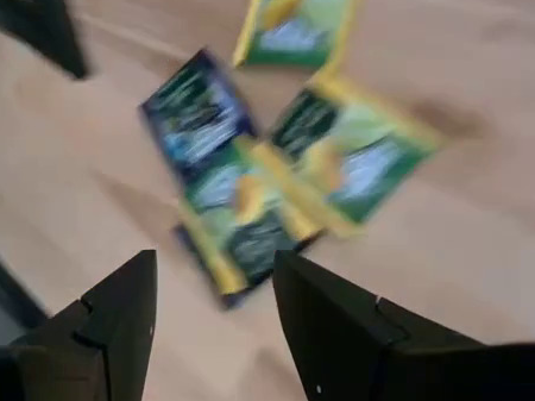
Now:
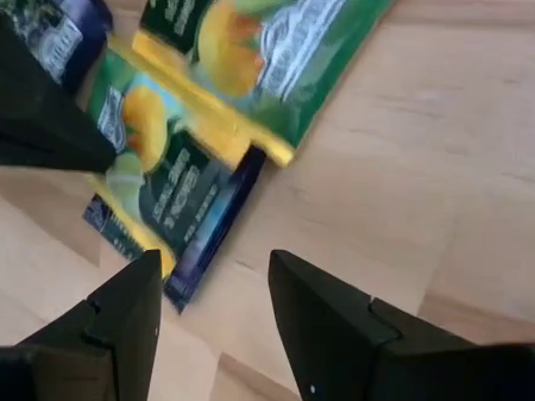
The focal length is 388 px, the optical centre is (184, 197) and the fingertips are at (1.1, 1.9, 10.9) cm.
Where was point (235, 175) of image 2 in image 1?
[302, 243]
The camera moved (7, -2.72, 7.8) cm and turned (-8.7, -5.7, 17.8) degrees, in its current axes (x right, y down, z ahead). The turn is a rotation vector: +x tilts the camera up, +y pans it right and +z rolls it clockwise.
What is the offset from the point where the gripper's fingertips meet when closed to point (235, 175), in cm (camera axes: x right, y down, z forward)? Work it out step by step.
In image 1: (302, 243)
Lens distortion: small
Corrected for the turn = (302, 243) rotated by (8.7, 5.7, -17.8) degrees = (345, 140)
Disparity in x = 345 - 235 = 110 px
Pixels from centre = 345 - 184 = 161 px
Depth = (focal length × move right - pixels from centre × move ahead) / disparity = (388 × 7 - 161 × 7.8) / 110 = (2716 - 1255.8) / 110 = 1460.2 / 110 = 13.3 cm
Right of the camera = (x - centre x) × depth / focal length = (235 - 184) × 13.3 / 388 = 1.7 cm
Down from the camera = (y - centre y) × depth / focal length = (175 - 197) × 13.3 / 388 = -0.8 cm
Offset = (right, down, depth) - fingertips = (1.7, -0.8, 13.3) - (1.1, 1.9, 10.9) = (0.6, -2.7, 2.4) cm
Between the fingers? no
